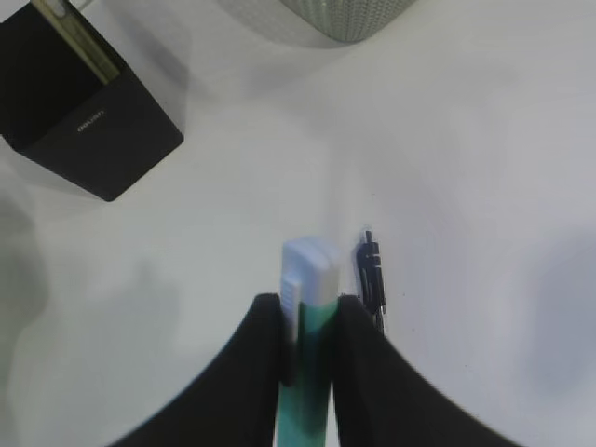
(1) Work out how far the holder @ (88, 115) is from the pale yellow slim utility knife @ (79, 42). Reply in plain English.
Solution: About 6 cm, straight-line.
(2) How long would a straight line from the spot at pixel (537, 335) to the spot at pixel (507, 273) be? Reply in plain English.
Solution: ~4 cm
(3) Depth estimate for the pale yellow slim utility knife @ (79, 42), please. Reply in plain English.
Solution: I'd say 28 cm.
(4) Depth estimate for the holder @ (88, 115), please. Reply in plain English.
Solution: It's roughly 25 cm from the lens.
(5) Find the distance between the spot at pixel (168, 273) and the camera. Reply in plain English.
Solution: 32 cm or so.
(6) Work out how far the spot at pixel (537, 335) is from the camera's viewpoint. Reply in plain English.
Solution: I'd say 30 cm.
